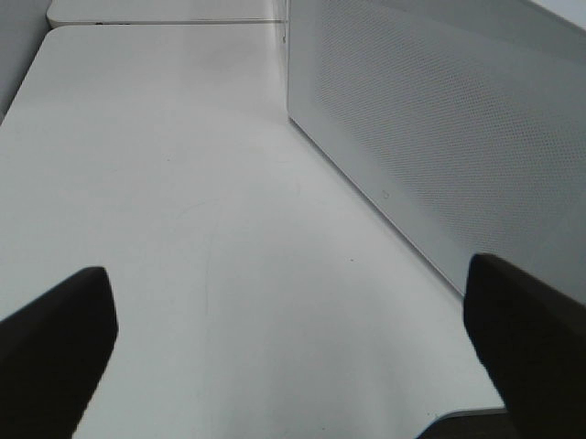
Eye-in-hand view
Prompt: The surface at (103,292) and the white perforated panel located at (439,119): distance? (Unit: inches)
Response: Approximately 11.3 inches

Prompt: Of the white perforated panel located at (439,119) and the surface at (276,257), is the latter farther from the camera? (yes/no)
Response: Yes

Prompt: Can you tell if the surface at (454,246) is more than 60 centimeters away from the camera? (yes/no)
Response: No

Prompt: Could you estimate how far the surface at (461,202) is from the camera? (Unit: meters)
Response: Approximately 0.353 meters

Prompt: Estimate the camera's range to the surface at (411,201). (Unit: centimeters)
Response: Approximately 41.3 centimeters

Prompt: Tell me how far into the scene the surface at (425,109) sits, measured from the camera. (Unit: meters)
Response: Approximately 0.348 meters

